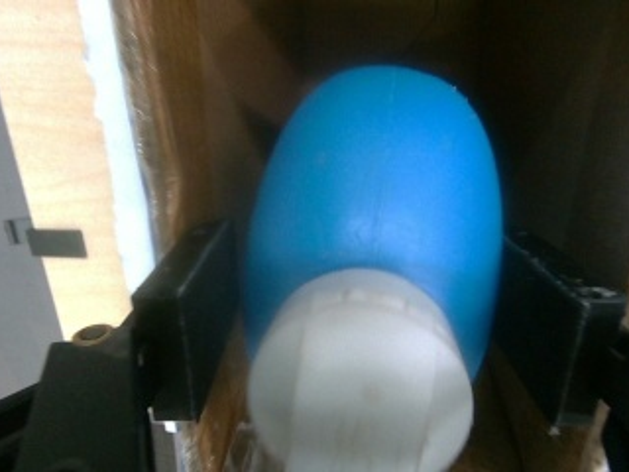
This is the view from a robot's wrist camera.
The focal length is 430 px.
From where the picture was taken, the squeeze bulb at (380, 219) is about 7.3 centimetres away.
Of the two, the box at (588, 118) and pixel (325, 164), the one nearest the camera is pixel (325, 164).
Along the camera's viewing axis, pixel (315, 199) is 7.6 centimetres out.
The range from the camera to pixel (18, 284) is 118.2 centimetres.
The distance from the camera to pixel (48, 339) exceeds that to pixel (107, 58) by 99.3 centimetres.
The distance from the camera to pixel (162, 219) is 7.4 centimetres.
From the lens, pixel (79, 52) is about 26.2 centimetres away.
